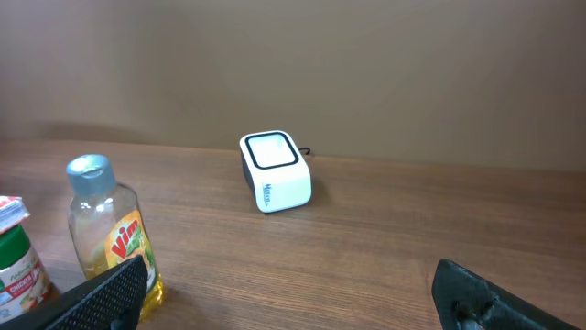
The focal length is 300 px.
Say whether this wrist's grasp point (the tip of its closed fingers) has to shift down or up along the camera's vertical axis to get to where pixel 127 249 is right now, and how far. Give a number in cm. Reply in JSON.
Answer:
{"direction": "down", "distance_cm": 4.0}

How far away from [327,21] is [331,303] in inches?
17.64

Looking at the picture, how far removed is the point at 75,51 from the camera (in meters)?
0.65

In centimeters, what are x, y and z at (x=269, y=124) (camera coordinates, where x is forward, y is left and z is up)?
(63.0, 4.3, 8.5)

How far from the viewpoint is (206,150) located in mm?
676

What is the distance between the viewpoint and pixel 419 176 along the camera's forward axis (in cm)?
54.4

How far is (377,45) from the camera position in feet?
1.70

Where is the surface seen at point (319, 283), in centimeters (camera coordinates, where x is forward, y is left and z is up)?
(32.7, -3.2, -13.2)

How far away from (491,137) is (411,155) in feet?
0.47

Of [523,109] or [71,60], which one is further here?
[71,60]

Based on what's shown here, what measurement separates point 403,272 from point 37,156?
2.593ft

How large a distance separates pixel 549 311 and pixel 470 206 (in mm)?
182

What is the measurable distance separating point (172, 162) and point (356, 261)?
0.44 metres

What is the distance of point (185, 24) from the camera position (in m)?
0.57

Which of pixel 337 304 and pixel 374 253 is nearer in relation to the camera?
pixel 337 304

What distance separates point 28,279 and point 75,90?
21.89 inches

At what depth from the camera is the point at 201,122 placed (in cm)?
66.3

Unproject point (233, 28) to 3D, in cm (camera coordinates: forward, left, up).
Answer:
(55.7, 10.6, 25.5)

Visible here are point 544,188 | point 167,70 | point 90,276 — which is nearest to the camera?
point 90,276

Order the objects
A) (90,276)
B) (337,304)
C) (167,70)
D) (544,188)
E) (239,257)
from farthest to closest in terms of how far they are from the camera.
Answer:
1. (167,70)
2. (544,188)
3. (239,257)
4. (337,304)
5. (90,276)

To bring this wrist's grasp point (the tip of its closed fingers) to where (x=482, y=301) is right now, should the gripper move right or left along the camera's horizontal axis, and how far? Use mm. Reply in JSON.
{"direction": "right", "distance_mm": 47}

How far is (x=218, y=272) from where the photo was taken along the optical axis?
343 mm

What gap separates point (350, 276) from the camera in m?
0.34

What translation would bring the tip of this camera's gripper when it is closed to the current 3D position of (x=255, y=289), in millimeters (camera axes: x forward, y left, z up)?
(227, 38, -101)

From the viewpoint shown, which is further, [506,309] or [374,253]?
[374,253]

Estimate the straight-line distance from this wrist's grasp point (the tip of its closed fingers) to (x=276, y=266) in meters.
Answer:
0.27

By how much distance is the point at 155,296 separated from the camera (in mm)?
298
